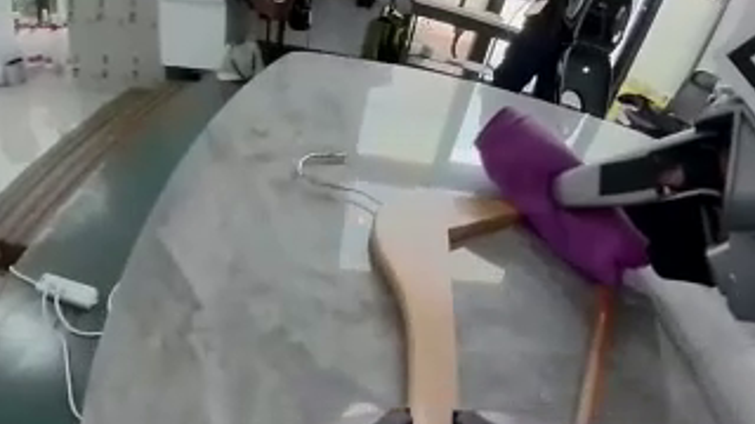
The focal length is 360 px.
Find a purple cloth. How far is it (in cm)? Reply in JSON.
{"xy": [520, 151], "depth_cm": 25.0}
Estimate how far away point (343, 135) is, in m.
0.298
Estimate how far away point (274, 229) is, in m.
0.190
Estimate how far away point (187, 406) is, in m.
0.109
